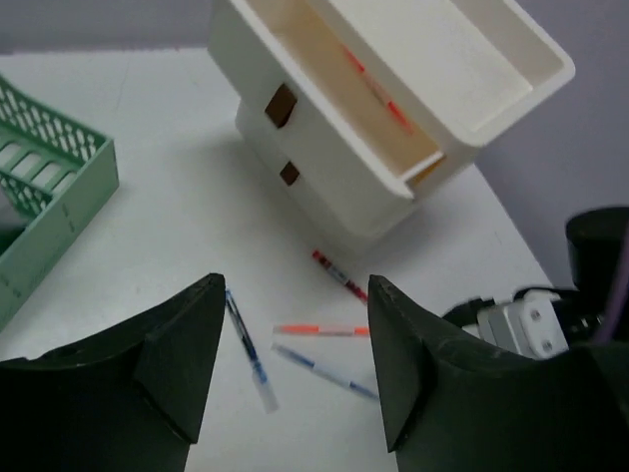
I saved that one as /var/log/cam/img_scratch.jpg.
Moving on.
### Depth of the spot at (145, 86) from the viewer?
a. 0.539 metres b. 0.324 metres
a.

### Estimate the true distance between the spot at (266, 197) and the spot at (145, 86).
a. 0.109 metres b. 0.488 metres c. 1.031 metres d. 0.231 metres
d.

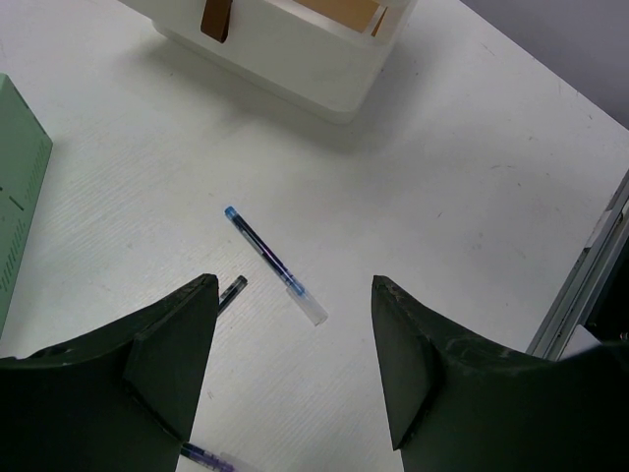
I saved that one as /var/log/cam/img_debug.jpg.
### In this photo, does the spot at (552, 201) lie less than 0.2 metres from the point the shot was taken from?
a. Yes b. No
b.

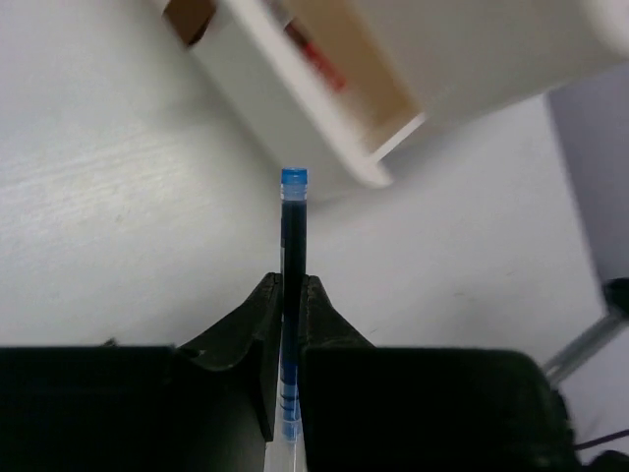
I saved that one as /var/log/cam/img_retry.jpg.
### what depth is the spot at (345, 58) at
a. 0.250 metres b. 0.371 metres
a.

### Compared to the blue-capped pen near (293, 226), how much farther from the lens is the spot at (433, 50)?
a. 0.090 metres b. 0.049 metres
b.

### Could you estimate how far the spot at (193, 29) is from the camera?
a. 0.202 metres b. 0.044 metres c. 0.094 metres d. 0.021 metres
a.

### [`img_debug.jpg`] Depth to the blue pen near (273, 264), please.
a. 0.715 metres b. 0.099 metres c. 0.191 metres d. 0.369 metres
d.

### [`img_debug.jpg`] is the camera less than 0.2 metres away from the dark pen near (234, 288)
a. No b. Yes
a.

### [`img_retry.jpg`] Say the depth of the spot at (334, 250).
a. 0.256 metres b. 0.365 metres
b.

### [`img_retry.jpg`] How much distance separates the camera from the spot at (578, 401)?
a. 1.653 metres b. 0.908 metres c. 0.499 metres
c.

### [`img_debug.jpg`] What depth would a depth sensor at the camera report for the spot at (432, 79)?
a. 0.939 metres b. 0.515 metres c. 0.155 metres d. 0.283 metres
b.

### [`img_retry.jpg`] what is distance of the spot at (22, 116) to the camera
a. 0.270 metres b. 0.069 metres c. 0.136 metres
a.

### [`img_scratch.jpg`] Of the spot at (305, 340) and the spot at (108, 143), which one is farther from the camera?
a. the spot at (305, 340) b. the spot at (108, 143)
a.

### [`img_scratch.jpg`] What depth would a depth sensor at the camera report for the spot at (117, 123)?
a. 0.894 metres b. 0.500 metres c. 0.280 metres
b.

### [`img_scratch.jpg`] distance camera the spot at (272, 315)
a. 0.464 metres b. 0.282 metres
a.

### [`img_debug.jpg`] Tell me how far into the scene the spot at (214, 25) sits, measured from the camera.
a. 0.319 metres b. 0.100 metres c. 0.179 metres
a.

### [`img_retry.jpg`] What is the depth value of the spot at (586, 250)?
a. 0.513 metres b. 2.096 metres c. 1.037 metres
a.

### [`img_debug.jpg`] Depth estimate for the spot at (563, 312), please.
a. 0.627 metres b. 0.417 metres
b.

